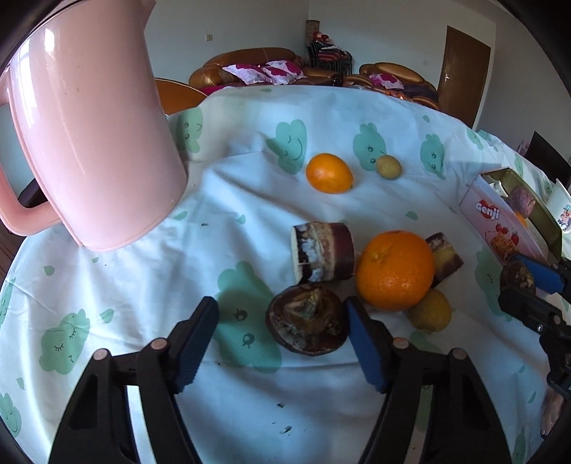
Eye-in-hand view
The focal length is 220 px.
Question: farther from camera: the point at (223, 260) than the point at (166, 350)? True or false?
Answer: True.

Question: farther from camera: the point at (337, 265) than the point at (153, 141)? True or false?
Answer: False.

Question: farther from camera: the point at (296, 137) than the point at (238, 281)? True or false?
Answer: True.

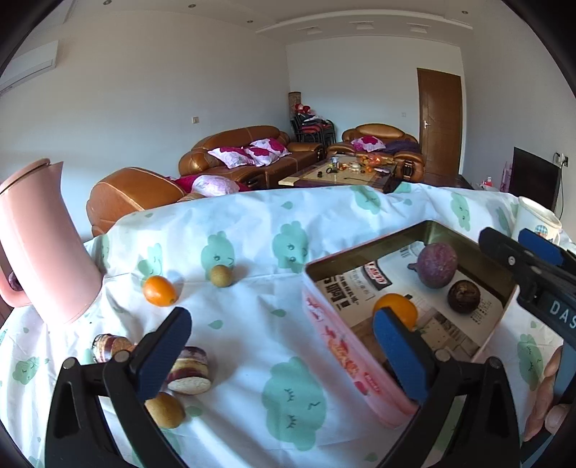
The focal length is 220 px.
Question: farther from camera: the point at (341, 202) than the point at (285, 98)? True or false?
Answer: False.

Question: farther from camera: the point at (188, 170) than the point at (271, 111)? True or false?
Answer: False.

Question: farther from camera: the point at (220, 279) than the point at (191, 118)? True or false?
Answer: False.

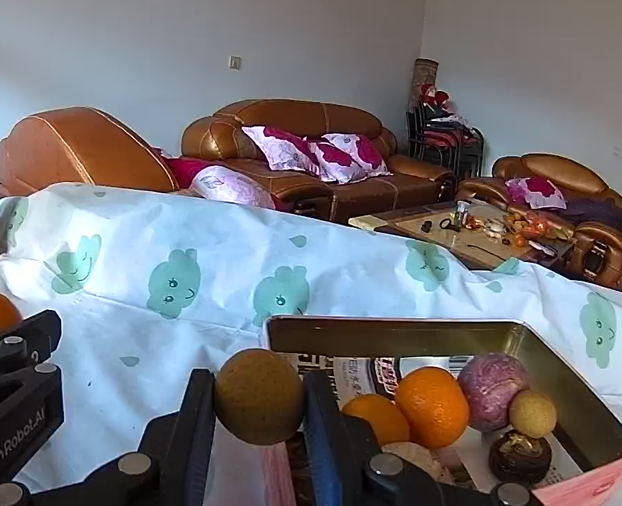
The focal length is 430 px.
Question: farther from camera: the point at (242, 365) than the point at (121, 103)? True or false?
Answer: False.

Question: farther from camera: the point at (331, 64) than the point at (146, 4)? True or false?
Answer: True.

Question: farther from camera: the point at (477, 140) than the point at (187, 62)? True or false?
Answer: True.

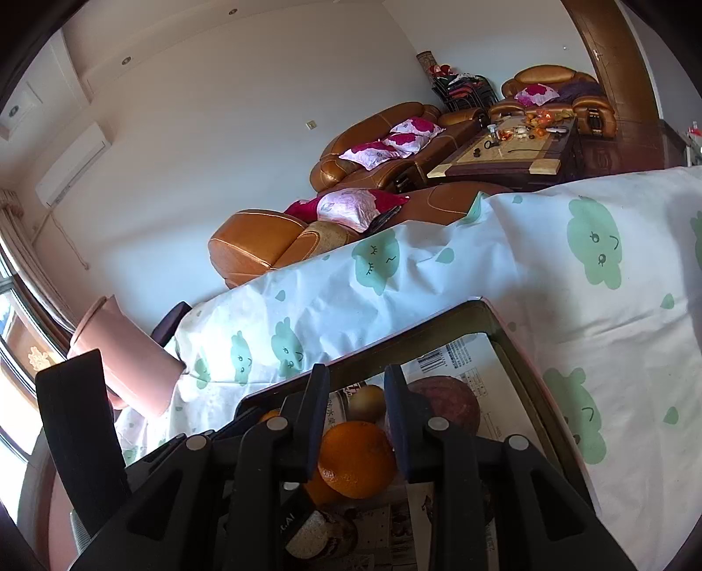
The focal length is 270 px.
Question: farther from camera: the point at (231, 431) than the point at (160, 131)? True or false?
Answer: False.

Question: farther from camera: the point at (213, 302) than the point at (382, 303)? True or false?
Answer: True.

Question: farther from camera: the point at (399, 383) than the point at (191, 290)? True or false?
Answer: False.

